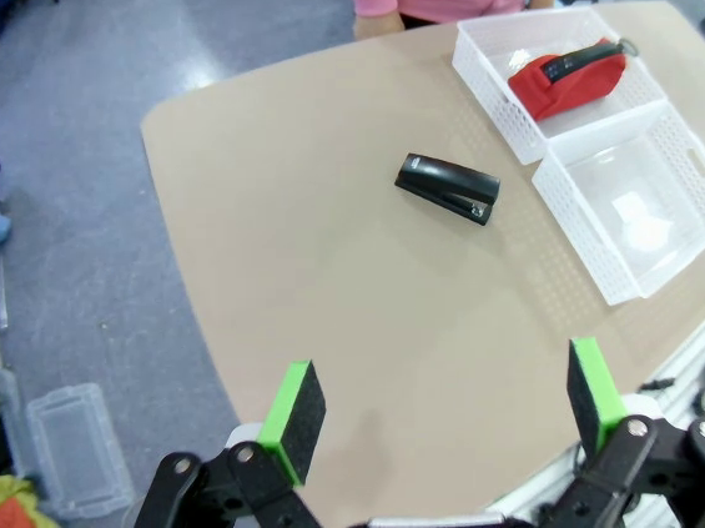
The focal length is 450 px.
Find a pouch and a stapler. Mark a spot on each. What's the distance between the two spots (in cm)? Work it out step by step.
Pouch: at (567, 78), depth: about 54.1 cm
Stapler: at (447, 190), depth: about 50.3 cm
Gap in the image plane: about 22.8 cm
Depth gap = 54.1 - 50.3 = 3.8 cm
Straight-line distance = sqrt(gap in the image plane^2 + depth gap^2) = sqrt(22.8^2 + 3.8^2) = 23.1 cm
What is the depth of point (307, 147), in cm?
53.6
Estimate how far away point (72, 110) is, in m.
1.516
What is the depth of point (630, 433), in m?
0.084
